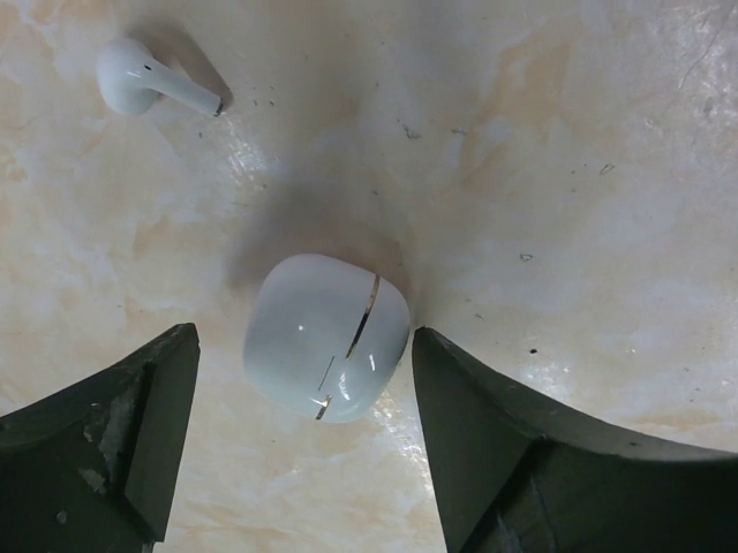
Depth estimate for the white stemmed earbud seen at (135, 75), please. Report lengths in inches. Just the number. 4.7
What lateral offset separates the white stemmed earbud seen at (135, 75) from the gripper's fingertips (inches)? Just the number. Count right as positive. -1.6
